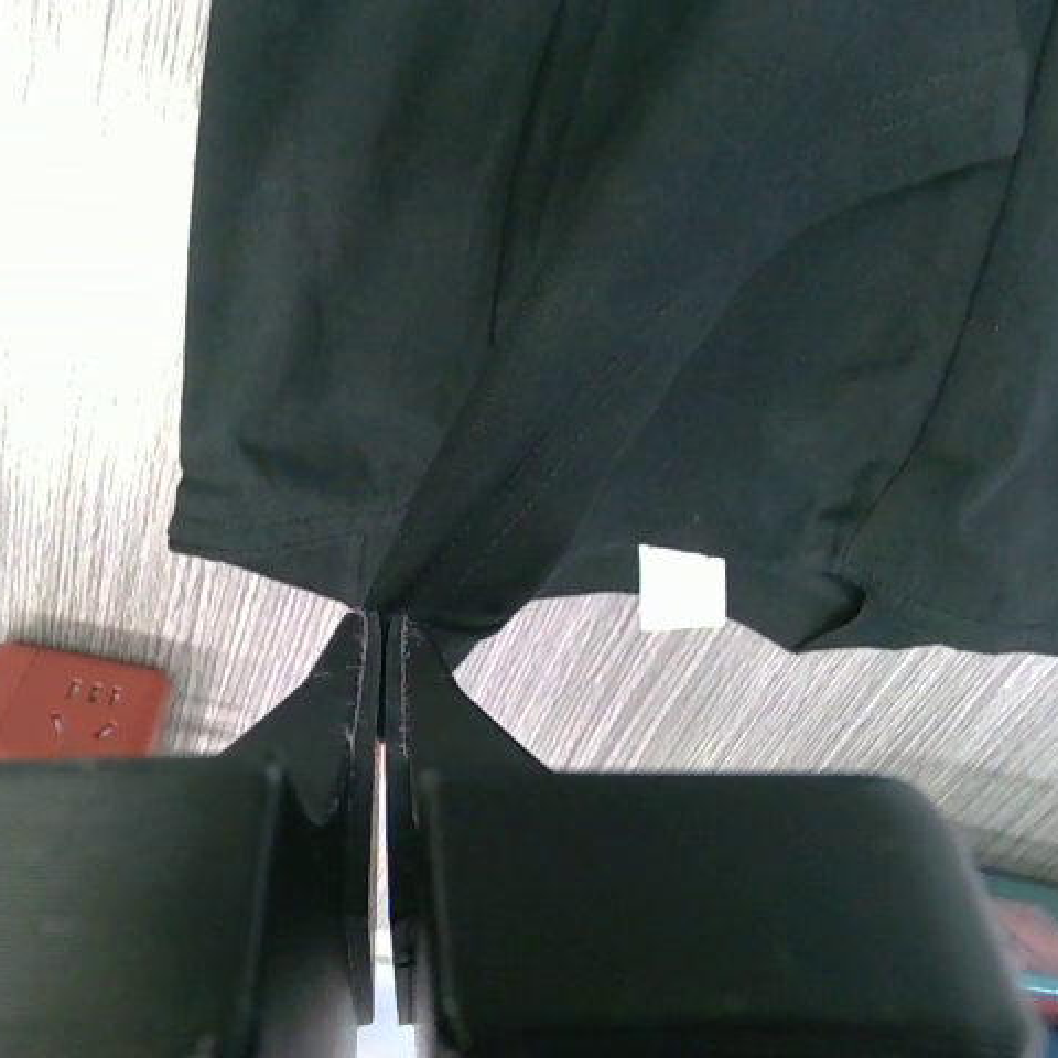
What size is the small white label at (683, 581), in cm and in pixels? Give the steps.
Real size ≈ 2.3 cm
Edge pixels: (683, 552), (683, 629)
Apparent size = 629 - 552 = 77 px
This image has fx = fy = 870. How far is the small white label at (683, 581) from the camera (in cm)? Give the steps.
Distance = focal length × real size / apparent size = 870 × 2.3 / 77 = 26.0 cm
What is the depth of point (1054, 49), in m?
0.198
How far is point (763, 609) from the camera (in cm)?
27.9
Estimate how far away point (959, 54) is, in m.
0.198
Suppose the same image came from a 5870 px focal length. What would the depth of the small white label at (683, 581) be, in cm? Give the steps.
Distance = focal length × real size / apparent size = 5870 × 2.3 / 77 = 175.3 cm
